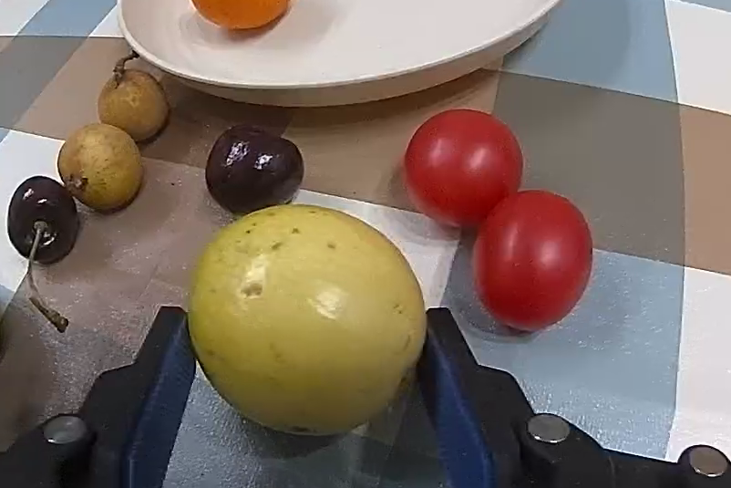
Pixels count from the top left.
Prompt: Numbering the items starting from the image's right edge, which gets number 1, the yellow fruit near (304, 310) or the red tomato near (532, 248)?
Response: the red tomato

Prompt: A person stands opposite the camera, facing it. Is 'reach left from the yellow fruit near (304, 310)' the right advice for getting the red tomato near (532, 248)?
Response: yes

